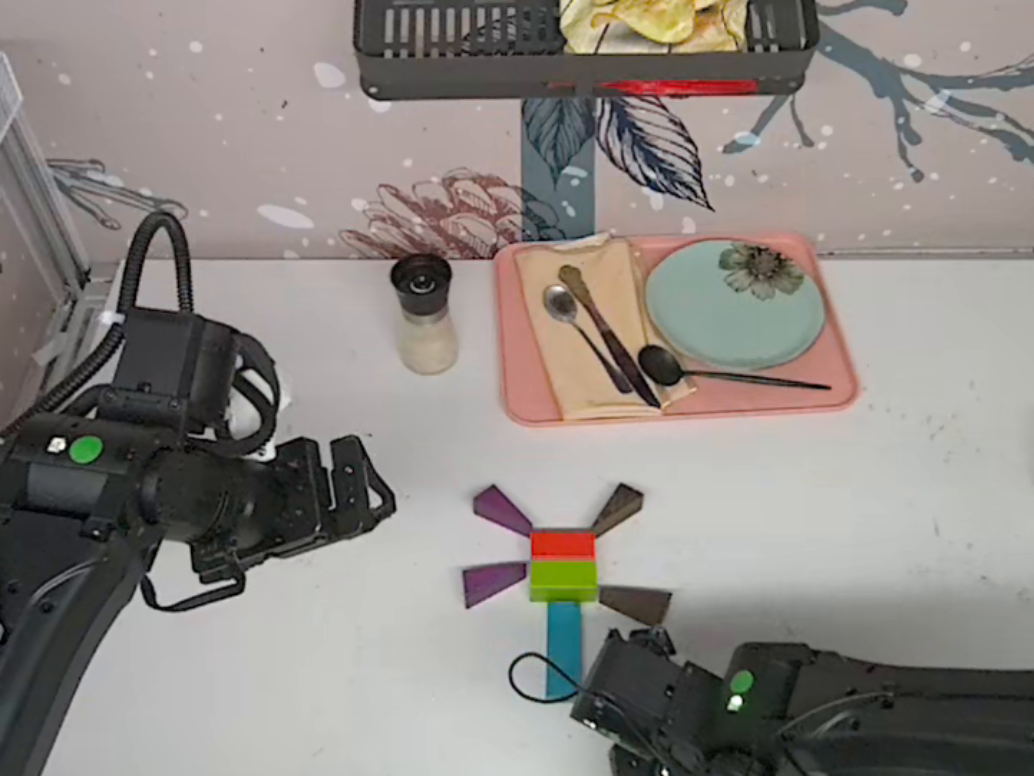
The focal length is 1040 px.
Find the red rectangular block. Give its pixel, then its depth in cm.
(544, 545), 96.6 cm
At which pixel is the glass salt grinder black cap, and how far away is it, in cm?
(429, 346), 110.6 cm
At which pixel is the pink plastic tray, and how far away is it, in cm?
(625, 329), 115.3 cm
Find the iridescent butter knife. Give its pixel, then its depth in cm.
(643, 388), 110.6 cm
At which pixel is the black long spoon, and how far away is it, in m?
(658, 363), 1.108 m
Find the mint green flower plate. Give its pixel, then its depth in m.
(709, 304), 1.174 m
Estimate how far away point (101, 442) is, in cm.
50.8
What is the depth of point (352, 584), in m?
0.971
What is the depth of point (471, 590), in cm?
93.4
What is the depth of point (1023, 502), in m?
1.025
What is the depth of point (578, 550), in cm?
97.1
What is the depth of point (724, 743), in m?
0.594
